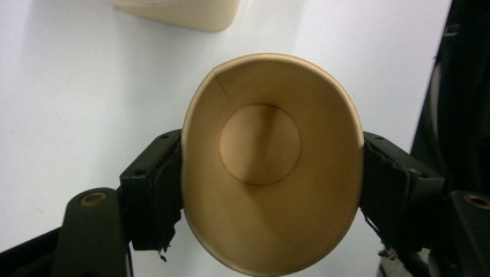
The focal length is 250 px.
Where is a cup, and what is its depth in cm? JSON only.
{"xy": [272, 161], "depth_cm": 16.2}
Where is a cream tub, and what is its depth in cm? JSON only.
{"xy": [185, 13], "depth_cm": 24.0}
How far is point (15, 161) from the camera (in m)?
0.277
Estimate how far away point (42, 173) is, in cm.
27.6
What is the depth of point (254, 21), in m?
0.273
